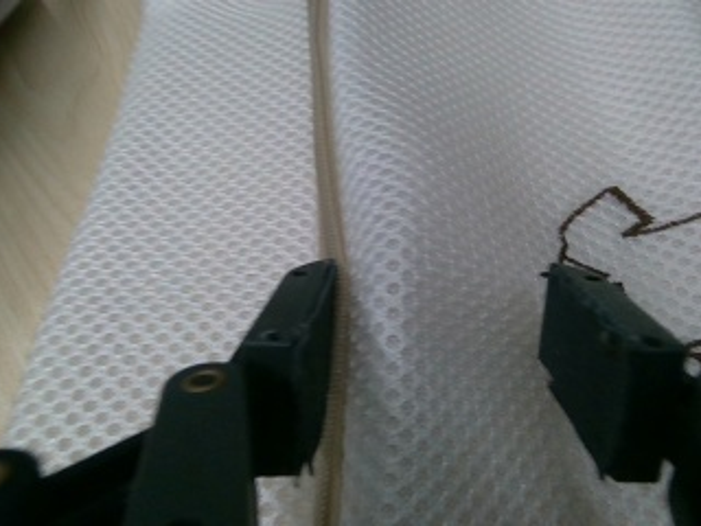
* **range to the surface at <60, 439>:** 9.2 cm.
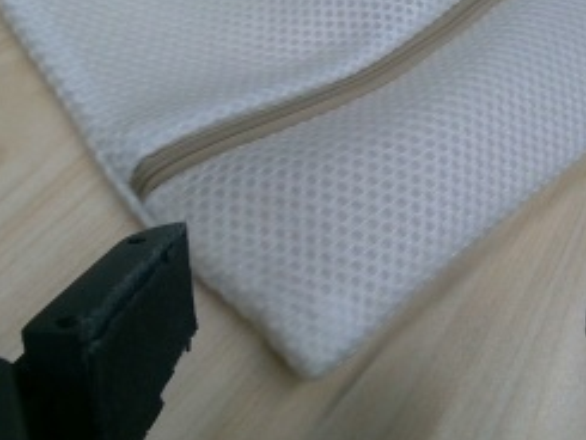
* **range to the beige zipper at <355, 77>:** 16.3 cm.
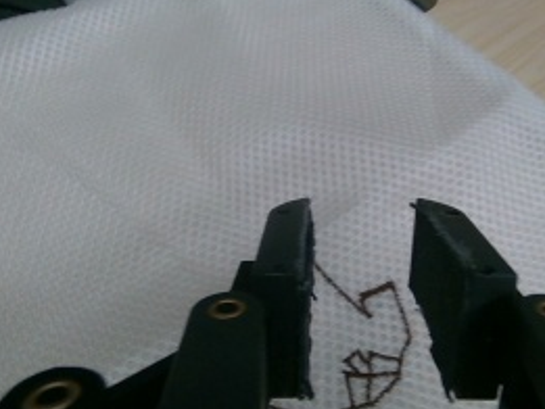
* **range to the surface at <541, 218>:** 18.0 cm.
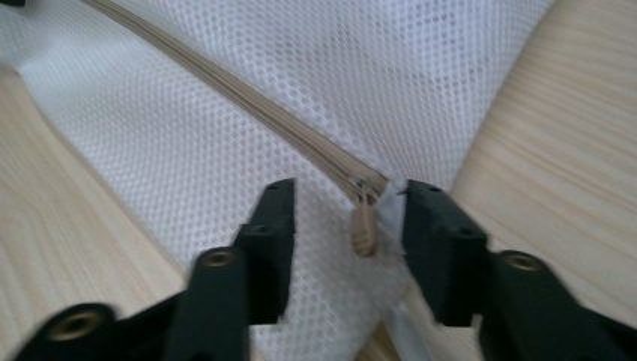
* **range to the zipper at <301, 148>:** 11.8 cm.
